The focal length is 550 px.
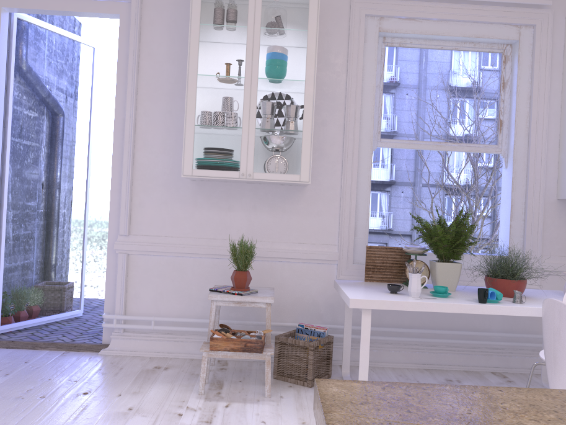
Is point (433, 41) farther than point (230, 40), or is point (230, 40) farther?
point (433, 41)

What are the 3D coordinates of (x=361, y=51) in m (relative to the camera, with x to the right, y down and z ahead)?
(0.56, -1.15, 3.89)

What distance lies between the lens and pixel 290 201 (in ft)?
12.8

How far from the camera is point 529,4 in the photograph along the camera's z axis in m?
3.90

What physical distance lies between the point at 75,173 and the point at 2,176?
0.73 m

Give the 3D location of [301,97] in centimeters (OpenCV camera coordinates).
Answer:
(12, -73, 348)

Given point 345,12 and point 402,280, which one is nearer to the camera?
point 402,280

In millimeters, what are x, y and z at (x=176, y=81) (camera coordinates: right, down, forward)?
(-751, -922, 3864)

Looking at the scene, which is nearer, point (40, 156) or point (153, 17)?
point (153, 17)

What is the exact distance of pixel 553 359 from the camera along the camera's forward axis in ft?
5.58

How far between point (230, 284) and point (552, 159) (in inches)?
97.2

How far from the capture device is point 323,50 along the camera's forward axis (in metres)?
3.88

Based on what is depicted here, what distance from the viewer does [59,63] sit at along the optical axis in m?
4.51

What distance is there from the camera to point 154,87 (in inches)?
152

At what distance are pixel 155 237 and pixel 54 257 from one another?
1.24m

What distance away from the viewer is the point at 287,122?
3486 millimetres

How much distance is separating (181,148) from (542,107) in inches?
102

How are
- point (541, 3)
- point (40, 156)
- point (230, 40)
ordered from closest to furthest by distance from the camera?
point (230, 40) < point (541, 3) < point (40, 156)

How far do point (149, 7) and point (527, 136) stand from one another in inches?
112

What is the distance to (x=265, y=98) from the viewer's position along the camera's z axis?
3.48 m

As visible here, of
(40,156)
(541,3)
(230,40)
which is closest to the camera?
(230,40)

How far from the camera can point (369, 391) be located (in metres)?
0.75

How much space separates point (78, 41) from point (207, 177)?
211 centimetres
